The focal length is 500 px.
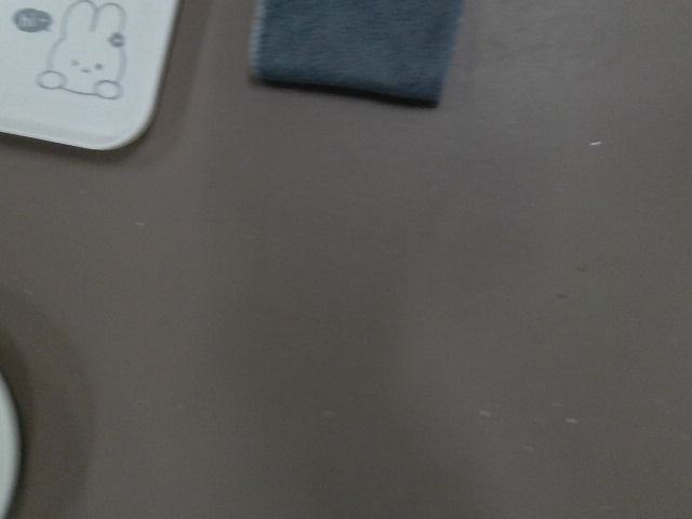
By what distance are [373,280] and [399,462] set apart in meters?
0.112

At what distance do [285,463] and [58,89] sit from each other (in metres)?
0.285

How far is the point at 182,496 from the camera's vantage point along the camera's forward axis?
0.319 metres

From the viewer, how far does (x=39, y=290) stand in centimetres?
33.3

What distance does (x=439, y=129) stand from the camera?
1.000 feet

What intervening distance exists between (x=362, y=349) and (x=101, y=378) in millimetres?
173

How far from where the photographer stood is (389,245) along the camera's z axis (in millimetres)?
307

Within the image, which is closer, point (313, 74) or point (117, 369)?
point (313, 74)

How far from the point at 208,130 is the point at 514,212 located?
0.650ft

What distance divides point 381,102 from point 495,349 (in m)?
0.166

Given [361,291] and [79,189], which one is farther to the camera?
[79,189]

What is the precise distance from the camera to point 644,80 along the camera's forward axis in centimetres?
29.3

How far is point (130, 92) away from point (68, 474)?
0.830 ft

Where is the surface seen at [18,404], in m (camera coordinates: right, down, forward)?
(-0.218, 0.098, 0.331)

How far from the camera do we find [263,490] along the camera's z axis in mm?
314

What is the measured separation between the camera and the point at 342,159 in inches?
12.24

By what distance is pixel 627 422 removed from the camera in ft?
0.955

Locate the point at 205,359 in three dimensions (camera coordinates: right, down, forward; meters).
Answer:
(-0.090, 0.065, 0.319)

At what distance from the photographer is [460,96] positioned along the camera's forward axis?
304 millimetres

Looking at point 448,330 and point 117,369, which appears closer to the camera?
point 448,330

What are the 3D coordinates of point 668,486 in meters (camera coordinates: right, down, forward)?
(0.186, 0.132, 0.288)
